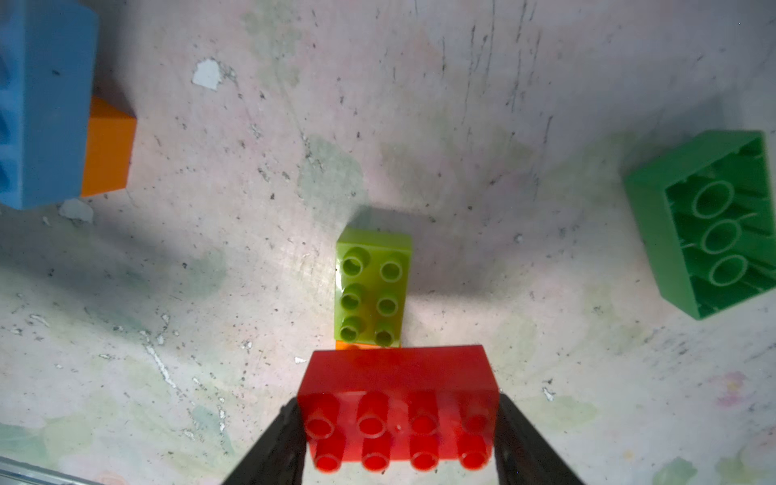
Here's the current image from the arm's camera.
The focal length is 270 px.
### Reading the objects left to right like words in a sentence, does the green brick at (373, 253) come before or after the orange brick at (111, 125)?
after

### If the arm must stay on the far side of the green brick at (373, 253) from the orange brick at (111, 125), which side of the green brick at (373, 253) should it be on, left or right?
right

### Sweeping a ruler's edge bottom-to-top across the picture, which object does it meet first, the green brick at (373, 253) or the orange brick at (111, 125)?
the green brick

